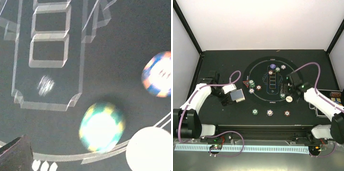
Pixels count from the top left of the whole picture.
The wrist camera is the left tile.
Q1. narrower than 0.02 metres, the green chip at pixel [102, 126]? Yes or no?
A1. No.

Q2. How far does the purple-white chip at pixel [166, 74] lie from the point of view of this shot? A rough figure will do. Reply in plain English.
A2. The camera is 0.18 metres from the purple-white chip at pixel [166, 74].

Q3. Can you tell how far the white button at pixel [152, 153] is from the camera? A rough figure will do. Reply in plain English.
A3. The white button at pixel [152, 153] sits about 0.18 metres away.

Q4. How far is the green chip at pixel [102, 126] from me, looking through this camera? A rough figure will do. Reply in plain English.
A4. Estimated at 0.18 metres.

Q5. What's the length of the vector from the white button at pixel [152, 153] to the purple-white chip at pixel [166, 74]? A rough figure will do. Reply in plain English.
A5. Around 0.08 metres.

